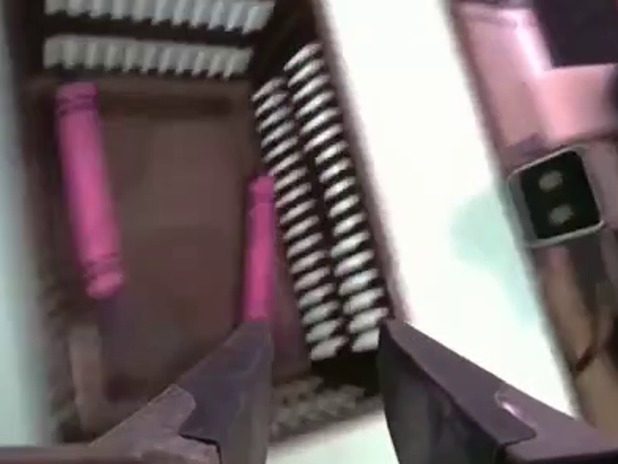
what is distance of the point at x=16, y=315 to the camera
Roughly is fine. Tell me briefly.
=> Estimated at 154 mm.
How far is the point at x=603, y=365 to the point at x=296, y=16? Roughly is fine. Tell me briefly.
=> 249 mm
Given the point at x=0, y=261 and the point at x=123, y=57, return the one farther from the camera. Tell me briefly.
=> Looks like the point at x=123, y=57.
Find the depth of the point at x=343, y=456. Roughly is fine. Tell me briefly.
=> It's 200 mm away.
